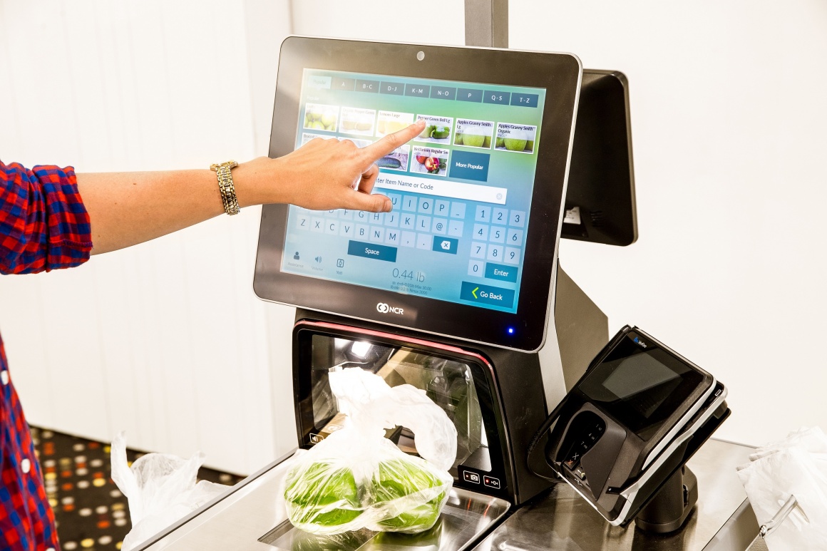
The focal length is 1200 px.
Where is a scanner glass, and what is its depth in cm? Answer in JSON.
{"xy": [397, 373], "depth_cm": 133.3}
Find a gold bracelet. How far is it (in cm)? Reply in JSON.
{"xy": [227, 186], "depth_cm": 126.2}
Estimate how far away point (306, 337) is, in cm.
135.4
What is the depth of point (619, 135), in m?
1.311
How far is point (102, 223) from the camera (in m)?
1.249
